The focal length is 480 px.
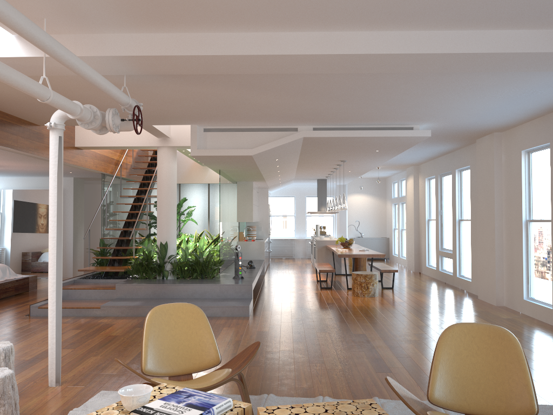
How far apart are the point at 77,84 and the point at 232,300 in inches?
148

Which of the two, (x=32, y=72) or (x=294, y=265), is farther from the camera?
(x=294, y=265)

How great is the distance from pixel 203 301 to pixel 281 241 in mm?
9758

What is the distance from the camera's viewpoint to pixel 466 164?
896 centimetres

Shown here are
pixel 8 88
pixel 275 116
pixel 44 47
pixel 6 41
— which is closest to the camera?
pixel 44 47

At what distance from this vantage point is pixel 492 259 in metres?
7.56

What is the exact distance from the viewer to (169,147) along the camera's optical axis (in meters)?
8.01

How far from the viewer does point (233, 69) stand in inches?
159

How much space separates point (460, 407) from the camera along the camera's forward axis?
2.65 metres

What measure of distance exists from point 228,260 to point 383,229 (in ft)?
25.3

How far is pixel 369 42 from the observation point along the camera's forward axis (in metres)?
3.67

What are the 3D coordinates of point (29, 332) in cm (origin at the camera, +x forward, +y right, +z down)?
(578, -298, 151)

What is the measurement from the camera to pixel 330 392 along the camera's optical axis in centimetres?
376

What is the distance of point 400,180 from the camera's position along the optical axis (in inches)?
562

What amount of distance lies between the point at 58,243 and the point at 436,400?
10.3 feet

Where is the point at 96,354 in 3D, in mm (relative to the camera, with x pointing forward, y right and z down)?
(4824, -1814, 1482)

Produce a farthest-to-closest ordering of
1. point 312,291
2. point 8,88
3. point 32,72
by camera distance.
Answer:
1. point 312,291
2. point 8,88
3. point 32,72

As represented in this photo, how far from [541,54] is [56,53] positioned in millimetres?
3492

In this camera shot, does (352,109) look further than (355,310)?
No

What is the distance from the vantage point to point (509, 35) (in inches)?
144

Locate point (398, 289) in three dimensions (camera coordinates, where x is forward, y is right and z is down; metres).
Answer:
(9.15, 2.34, 1.57)

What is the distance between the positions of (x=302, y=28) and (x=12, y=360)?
10.9 ft

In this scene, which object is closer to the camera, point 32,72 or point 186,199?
point 32,72
